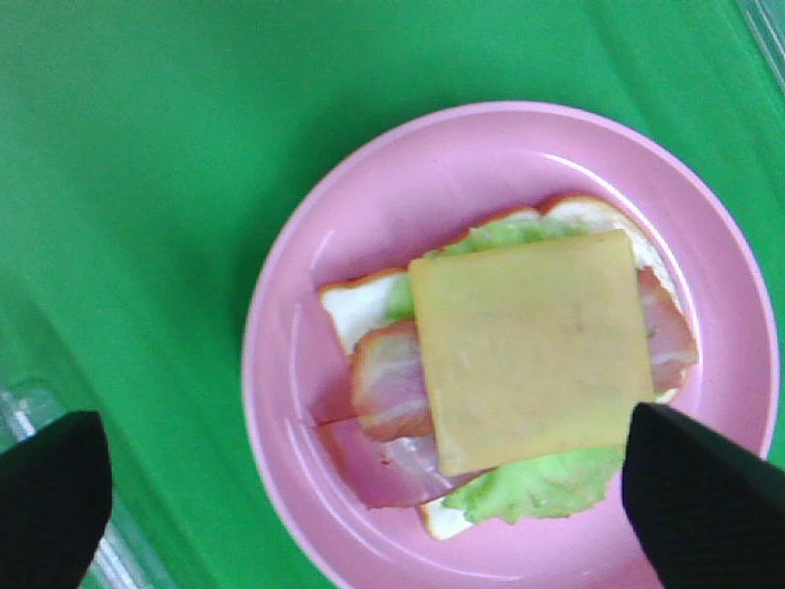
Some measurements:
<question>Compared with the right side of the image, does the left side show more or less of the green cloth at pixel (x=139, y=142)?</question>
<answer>more</answer>
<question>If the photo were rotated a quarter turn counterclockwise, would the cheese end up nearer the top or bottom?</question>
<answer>top</answer>
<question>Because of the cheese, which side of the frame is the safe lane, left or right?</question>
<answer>left</answer>
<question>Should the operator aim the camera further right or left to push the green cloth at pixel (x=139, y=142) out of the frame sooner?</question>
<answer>right</answer>
